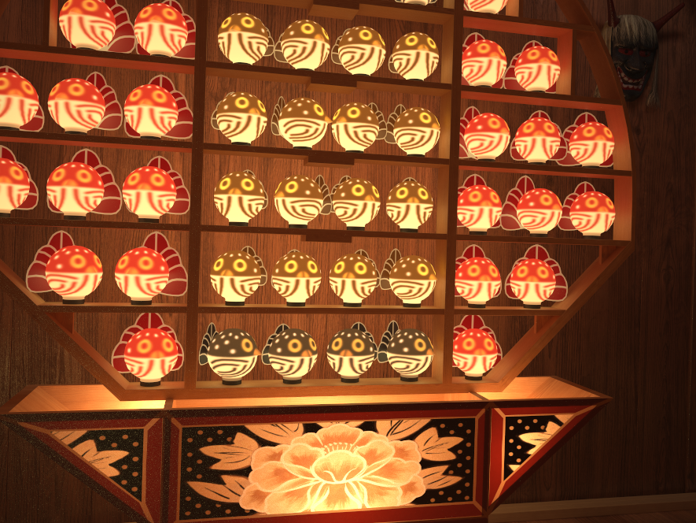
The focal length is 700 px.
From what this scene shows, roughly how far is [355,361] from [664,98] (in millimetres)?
1862

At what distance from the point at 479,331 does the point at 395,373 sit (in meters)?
0.65

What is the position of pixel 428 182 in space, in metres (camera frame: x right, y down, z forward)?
(0.31, -0.31, 2.67)

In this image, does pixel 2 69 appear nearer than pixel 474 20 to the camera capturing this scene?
Yes

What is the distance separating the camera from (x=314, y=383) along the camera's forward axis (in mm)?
2003

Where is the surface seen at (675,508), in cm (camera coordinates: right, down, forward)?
(134, 101, 280)

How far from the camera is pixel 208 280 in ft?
8.24

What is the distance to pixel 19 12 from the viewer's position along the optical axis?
2362 millimetres

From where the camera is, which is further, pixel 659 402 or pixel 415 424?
pixel 659 402

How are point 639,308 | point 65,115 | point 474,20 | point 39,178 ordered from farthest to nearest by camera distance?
point 639,308 → point 39,178 → point 474,20 → point 65,115

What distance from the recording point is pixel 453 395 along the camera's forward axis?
85.9 inches

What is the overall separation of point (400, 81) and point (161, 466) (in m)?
1.22

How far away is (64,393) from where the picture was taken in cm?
203

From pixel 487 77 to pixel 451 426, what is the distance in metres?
1.02

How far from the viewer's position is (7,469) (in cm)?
240

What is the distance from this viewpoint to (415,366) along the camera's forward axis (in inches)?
79.5

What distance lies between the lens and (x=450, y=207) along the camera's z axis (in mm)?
2029

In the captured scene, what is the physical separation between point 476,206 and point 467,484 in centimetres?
79

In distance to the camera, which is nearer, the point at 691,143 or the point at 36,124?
the point at 36,124

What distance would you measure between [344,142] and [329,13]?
379 millimetres

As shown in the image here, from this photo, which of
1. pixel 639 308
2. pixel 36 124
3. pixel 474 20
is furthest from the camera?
pixel 639 308

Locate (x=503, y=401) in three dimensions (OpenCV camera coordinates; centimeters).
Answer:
(44, 39, 194)

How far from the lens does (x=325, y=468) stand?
185 centimetres
